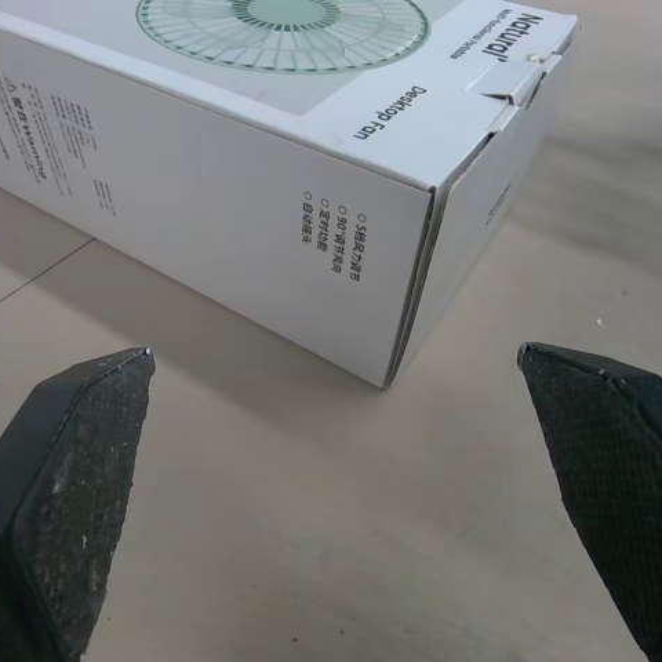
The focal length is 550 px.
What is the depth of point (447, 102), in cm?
16.7
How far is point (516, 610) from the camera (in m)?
0.142
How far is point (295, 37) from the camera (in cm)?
19.1
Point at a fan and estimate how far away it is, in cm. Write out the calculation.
Location: (264, 35)
Edges: (151, 36), (425, 36)
Size in pixels = 425 - 151 = 274 px
Real size ≈ 9.9 cm
Depth = focal length · real size / size in pixels = 550 · 9.9 / 274 = 19.9 cm
